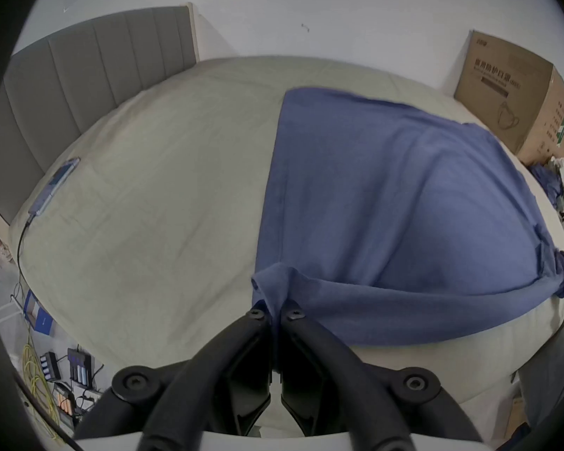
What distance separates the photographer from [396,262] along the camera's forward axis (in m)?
0.15

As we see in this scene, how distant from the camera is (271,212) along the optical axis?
6.82 inches

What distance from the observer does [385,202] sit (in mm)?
183

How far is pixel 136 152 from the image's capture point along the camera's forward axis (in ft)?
0.78

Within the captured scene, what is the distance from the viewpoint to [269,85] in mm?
394

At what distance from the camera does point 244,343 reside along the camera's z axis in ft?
0.23

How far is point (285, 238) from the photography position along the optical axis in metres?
0.16

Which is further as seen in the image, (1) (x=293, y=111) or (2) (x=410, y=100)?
(2) (x=410, y=100)

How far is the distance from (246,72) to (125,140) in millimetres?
444

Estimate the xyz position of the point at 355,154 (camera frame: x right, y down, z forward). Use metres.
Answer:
(0.093, -0.088, 0.229)

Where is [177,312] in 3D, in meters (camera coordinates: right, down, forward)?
(-0.073, 0.062, 0.120)

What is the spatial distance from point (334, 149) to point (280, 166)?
78 mm

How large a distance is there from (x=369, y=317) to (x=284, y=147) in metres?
0.20

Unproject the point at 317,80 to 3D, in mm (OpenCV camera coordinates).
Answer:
(99, -395, 441)

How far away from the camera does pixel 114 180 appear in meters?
0.20

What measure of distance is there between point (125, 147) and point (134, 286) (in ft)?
0.87

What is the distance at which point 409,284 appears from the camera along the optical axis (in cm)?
13.4

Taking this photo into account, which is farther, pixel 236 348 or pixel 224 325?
pixel 224 325

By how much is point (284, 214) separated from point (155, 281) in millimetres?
121

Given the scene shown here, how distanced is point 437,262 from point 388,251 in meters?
0.05

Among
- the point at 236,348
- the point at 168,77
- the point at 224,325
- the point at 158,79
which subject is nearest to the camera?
the point at 236,348

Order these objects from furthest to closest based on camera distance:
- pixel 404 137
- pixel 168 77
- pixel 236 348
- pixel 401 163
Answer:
1. pixel 168 77
2. pixel 404 137
3. pixel 401 163
4. pixel 236 348

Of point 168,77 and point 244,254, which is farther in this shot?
point 168,77
